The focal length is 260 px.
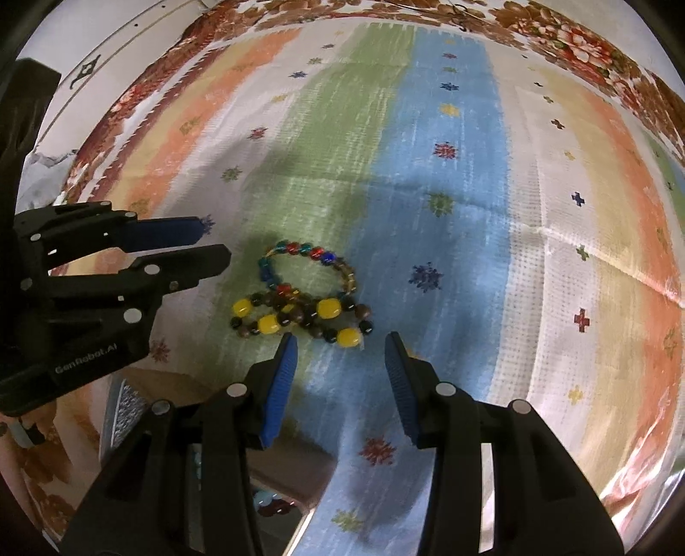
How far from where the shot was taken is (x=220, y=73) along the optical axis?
1.055 ft

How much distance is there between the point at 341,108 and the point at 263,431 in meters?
0.277

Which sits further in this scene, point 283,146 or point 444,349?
point 283,146

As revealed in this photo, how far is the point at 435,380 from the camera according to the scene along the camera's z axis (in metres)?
0.082

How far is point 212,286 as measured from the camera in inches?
7.56

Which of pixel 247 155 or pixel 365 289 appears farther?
pixel 247 155

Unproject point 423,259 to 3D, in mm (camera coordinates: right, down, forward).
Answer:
(55, -12, 173)

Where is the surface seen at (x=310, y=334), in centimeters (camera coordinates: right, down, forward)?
(-2.1, 3.7, 16.9)

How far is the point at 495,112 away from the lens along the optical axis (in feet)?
0.674

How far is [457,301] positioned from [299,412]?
0.127 m

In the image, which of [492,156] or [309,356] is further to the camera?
[492,156]

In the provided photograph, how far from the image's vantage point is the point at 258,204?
8.22 inches

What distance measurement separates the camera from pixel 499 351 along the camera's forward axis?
0.474ft

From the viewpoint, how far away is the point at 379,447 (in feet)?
0.451

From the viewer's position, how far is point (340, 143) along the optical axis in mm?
215

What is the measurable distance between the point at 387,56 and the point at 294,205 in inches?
10.85

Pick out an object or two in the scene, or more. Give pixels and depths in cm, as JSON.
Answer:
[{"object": "striped cloth", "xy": [450, 214], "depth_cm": 17.9}]
